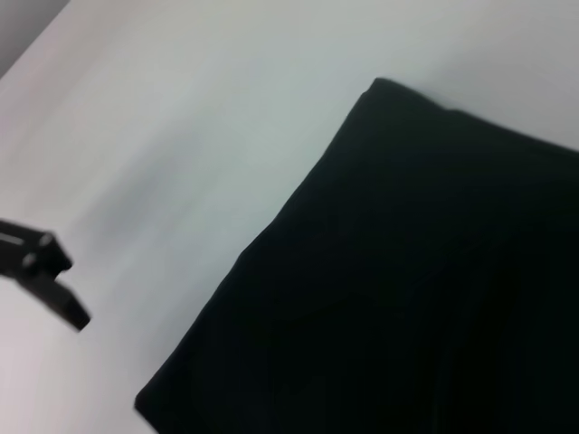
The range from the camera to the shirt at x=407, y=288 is 27 cm.
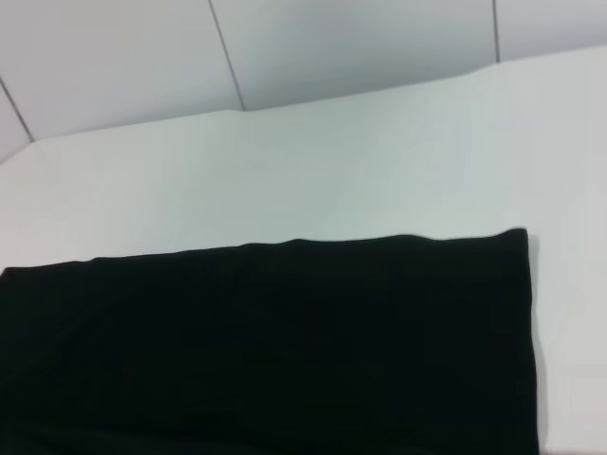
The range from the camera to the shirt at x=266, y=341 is 42 cm.
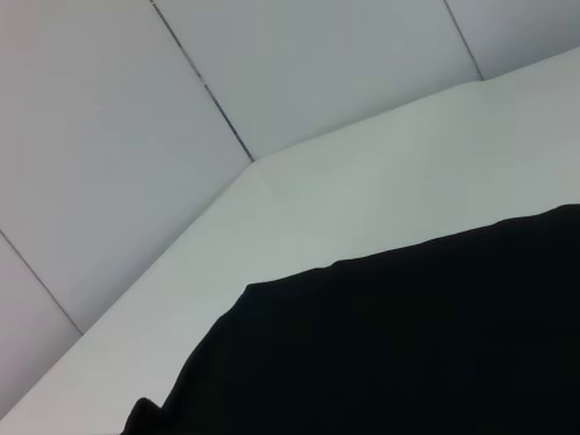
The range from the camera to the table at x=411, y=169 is 83 cm.
